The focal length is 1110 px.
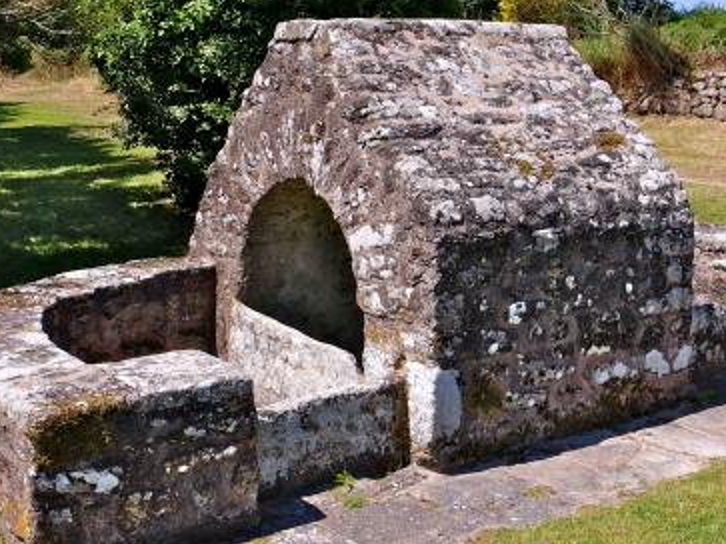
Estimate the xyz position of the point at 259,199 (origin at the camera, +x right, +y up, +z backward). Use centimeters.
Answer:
(-73, 51, -777)

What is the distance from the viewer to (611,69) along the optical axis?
77.9 ft

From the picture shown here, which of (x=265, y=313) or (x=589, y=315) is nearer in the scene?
(x=589, y=315)

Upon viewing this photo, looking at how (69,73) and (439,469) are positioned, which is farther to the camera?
(69,73)

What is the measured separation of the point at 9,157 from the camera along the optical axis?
18.4m

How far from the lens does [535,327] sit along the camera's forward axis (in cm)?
660

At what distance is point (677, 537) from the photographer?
5373 millimetres

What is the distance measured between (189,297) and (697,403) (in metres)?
3.71

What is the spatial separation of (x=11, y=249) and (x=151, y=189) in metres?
3.88

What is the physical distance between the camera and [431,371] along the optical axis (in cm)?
627

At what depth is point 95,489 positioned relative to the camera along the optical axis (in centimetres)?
532

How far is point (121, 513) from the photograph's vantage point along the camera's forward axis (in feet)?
17.7

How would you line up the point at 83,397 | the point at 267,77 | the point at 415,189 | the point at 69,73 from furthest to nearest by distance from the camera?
1. the point at 69,73
2. the point at 267,77
3. the point at 415,189
4. the point at 83,397

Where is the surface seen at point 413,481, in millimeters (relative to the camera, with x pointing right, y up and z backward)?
(284, -1178, -6324)

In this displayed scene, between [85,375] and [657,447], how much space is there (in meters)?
3.45

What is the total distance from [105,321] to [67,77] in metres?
23.0

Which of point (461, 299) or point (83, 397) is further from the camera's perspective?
point (461, 299)

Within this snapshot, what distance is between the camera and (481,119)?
6924mm

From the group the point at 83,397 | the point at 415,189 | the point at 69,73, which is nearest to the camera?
the point at 83,397

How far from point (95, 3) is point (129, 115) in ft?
4.77

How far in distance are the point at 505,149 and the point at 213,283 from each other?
8.78 ft

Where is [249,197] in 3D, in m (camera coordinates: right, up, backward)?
(-0.80, 0.53, -7.86)

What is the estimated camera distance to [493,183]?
6499mm
